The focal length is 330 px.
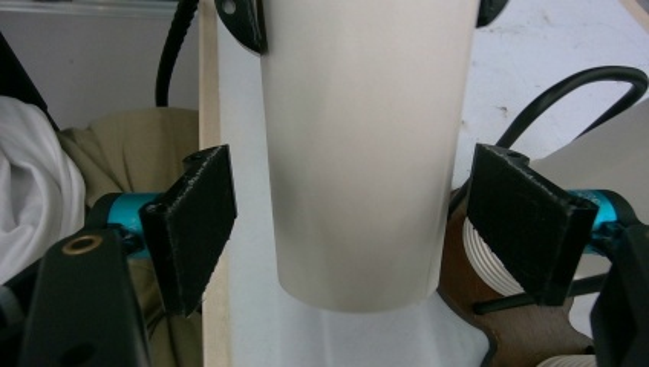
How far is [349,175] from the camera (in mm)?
72

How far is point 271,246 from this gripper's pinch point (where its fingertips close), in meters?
0.125

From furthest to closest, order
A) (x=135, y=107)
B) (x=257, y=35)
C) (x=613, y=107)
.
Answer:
(x=135, y=107), (x=613, y=107), (x=257, y=35)

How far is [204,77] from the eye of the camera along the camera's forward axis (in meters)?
0.290

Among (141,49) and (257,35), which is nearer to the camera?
(257,35)

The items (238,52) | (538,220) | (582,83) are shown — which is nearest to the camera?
(538,220)

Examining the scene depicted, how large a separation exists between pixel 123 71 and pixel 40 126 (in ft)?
2.790

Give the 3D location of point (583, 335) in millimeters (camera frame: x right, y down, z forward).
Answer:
(163, 96, 207)

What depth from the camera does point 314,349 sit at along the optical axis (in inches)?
7.74

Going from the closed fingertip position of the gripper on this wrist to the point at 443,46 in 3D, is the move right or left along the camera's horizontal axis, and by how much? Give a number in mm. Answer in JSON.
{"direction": "right", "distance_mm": 22}

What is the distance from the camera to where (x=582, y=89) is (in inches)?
13.37

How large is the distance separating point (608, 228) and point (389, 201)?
0.042 meters

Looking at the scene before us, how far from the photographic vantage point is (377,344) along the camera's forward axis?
20.2cm

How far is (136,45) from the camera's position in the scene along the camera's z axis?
3.515 feet

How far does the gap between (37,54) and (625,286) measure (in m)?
1.383

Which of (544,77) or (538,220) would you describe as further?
(544,77)

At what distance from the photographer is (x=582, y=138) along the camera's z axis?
156mm

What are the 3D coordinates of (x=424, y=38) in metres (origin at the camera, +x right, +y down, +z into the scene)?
(0.025, -0.036, 0.083)

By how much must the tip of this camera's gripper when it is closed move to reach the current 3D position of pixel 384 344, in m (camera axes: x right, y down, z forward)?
(0.028, 0.092, 0.090)

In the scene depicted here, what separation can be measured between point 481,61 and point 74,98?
1077 mm

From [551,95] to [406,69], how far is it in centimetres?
9.4

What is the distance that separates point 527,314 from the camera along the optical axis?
0.210 m

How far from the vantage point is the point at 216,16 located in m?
0.327

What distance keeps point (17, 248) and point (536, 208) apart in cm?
29.7

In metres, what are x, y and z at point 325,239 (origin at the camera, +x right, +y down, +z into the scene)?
(0.000, 0.013, 0.076)

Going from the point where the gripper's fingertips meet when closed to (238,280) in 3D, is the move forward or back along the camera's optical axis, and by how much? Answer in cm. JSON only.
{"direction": "forward", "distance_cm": 9.8}
